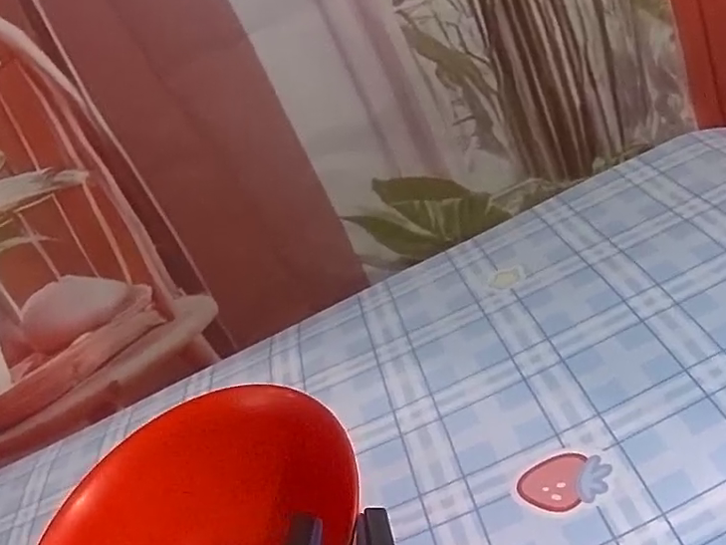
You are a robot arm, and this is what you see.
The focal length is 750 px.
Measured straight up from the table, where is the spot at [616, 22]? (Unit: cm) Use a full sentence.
The spot at [616, 22] is 3.4 centimetres above the table.
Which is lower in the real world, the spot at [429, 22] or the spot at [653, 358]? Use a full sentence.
The one that's lower is the spot at [653, 358].
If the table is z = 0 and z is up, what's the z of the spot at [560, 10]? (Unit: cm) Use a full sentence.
Relative to the table, the height of the spot at [560, 10] is 5.6 centimetres.
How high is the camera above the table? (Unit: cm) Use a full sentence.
The lens's height over the table is 18.0 centimetres.
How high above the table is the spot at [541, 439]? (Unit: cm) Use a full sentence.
Measured up from the table, the spot at [541, 439] is at 0.0 centimetres.
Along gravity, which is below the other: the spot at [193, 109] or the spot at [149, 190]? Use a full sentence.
Of the spot at [193, 109] and the spot at [149, 190], the spot at [149, 190] is lower.
